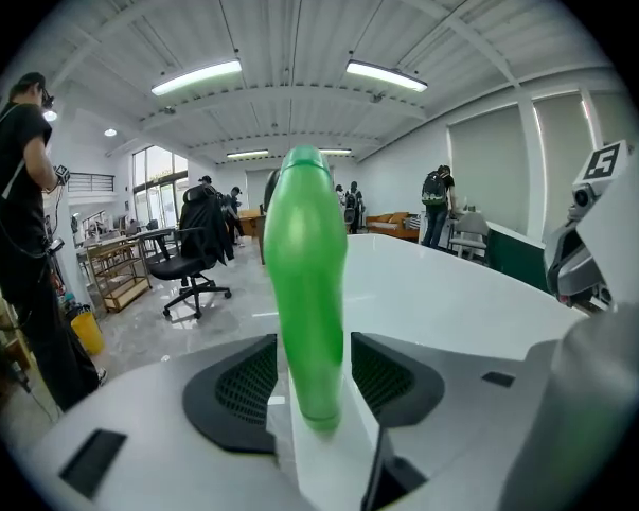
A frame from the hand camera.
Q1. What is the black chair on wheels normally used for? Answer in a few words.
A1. Sitting at a desk

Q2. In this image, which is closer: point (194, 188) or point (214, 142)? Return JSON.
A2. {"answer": "point (194, 188)"}

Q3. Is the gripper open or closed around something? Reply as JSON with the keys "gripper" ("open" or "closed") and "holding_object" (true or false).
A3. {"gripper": "closed", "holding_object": true}

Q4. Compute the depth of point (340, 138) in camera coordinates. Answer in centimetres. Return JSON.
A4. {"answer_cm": 388}

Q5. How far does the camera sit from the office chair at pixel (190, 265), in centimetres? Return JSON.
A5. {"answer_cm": 106}

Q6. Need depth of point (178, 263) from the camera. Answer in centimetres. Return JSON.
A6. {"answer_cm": 110}

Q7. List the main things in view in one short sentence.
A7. There is a green bottle, a white table, a black office chair, a yellow bin, a wooden rack, several people and parts of a robot.

